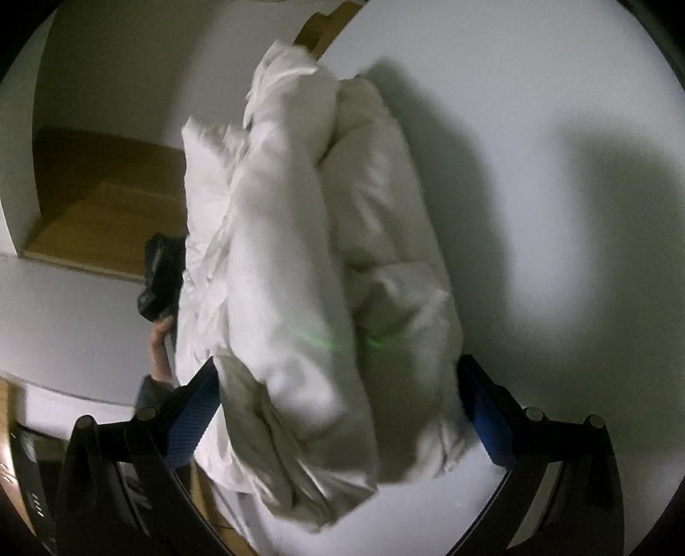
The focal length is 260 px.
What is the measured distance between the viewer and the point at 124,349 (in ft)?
2.410

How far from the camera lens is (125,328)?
0.787m

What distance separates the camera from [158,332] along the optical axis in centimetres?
28.3

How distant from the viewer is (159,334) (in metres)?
0.284
